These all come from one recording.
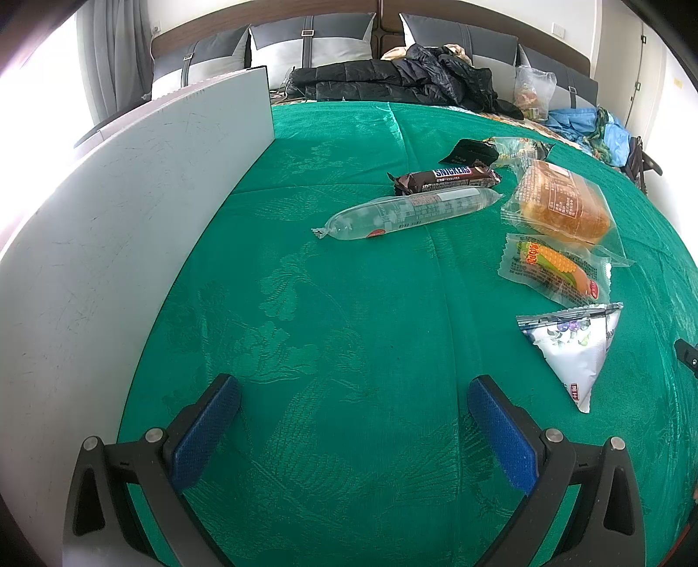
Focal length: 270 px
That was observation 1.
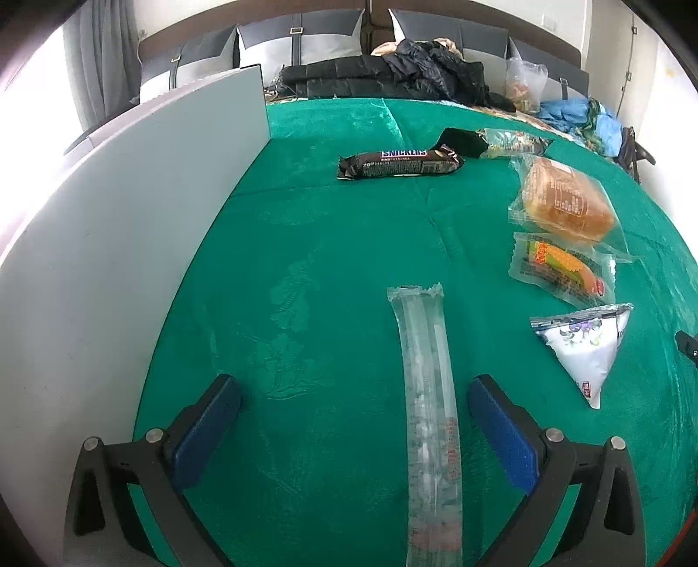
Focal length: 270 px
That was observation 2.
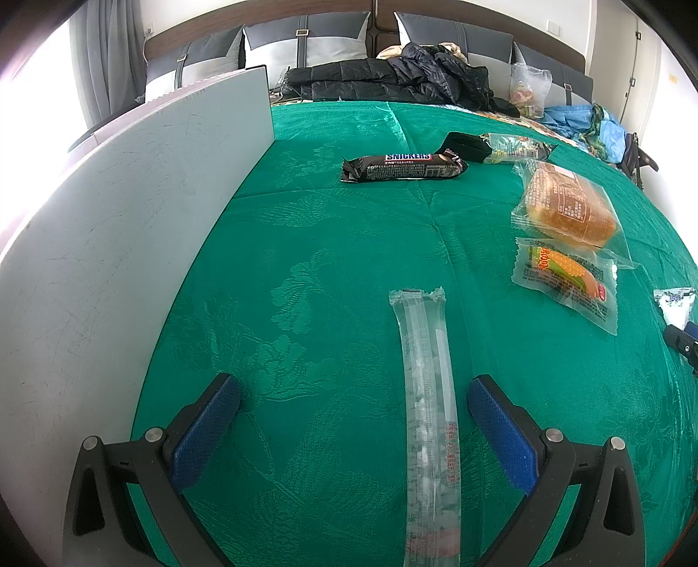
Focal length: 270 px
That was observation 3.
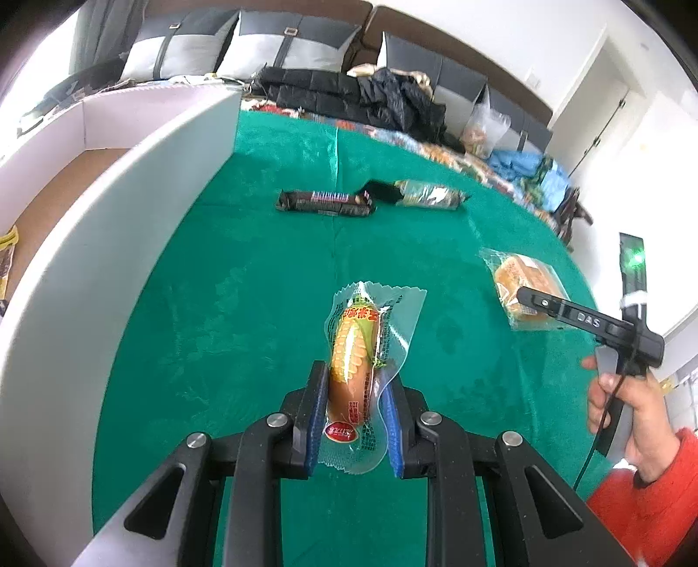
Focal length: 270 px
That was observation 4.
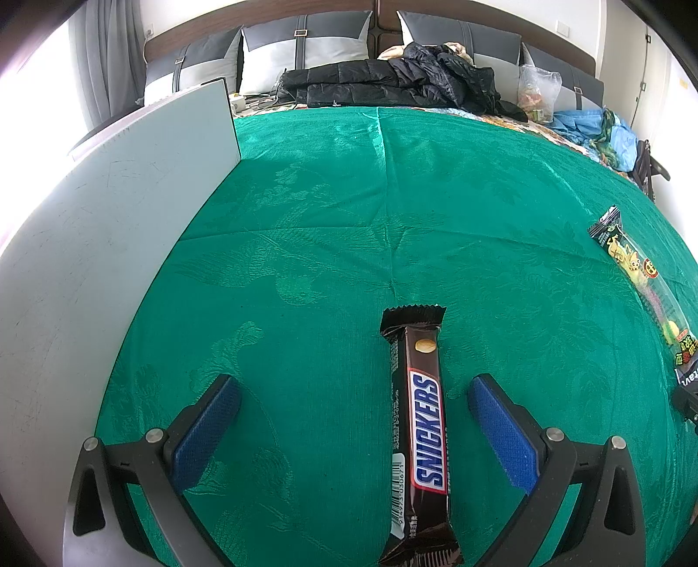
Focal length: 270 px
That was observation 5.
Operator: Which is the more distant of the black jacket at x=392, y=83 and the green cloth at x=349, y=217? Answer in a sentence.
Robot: Measured from the camera, the farther of the black jacket at x=392, y=83 and the green cloth at x=349, y=217 is the black jacket.
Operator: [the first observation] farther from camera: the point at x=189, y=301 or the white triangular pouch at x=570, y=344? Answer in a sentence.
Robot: Depth comparison of the point at x=189, y=301 and the white triangular pouch at x=570, y=344: the farther is the point at x=189, y=301.
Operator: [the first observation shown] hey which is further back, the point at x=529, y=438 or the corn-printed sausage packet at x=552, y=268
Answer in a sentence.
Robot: Between the point at x=529, y=438 and the corn-printed sausage packet at x=552, y=268, the more distant from the lens is the corn-printed sausage packet at x=552, y=268.
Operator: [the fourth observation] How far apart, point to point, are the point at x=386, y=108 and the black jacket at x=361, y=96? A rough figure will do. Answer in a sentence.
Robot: distance from the point at x=386, y=108 to the black jacket at x=361, y=96 is roughly 104 mm
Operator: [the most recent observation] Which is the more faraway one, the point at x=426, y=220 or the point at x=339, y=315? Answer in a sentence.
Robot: Out of the point at x=426, y=220 and the point at x=339, y=315, the one further from the camera is the point at x=426, y=220.
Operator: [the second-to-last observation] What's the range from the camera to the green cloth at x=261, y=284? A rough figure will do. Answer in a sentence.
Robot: The distance from the camera to the green cloth at x=261, y=284 is 211 mm.
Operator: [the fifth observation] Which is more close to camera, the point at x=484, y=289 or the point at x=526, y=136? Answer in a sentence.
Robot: Of the two, the point at x=484, y=289 and the point at x=526, y=136, the one nearest the camera is the point at x=484, y=289.
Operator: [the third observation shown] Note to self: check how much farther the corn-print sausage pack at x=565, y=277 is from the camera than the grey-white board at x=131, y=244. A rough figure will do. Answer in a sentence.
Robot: Along the optical axis, the corn-print sausage pack at x=565, y=277 is offset behind the grey-white board at x=131, y=244 by 37 mm.
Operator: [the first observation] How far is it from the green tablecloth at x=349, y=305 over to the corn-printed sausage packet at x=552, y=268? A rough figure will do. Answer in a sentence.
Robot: The Euclidean distance from the green tablecloth at x=349, y=305 to the corn-printed sausage packet at x=552, y=268 measures 129 mm.
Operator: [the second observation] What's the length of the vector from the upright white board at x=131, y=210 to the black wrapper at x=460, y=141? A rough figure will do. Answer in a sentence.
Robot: The segment joining the upright white board at x=131, y=210 and the black wrapper at x=460, y=141 has a length of 276 mm.
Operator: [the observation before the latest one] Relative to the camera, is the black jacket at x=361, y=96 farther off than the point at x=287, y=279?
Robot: yes
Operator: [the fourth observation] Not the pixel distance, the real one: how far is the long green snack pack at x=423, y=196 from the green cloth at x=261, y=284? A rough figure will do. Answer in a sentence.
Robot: The distance of the long green snack pack at x=423, y=196 from the green cloth at x=261, y=284 is about 275 mm.
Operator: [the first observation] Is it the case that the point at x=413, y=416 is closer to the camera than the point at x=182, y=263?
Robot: yes
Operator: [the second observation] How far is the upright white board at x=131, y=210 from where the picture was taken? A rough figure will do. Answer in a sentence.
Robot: As far as I can tell, the upright white board at x=131, y=210 is 91 mm from the camera.
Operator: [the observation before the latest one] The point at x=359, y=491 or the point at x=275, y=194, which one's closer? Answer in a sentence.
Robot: For the point at x=275, y=194 versus the point at x=359, y=491, closer to the camera is the point at x=359, y=491.
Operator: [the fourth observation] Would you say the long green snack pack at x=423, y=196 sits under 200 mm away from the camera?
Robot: no
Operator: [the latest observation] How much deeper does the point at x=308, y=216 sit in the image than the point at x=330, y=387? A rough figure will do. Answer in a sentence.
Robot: Relative to the point at x=330, y=387, the point at x=308, y=216 is further back by 68 mm.
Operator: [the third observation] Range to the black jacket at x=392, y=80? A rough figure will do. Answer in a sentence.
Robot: The range from the camera to the black jacket at x=392, y=80 is 670 mm.
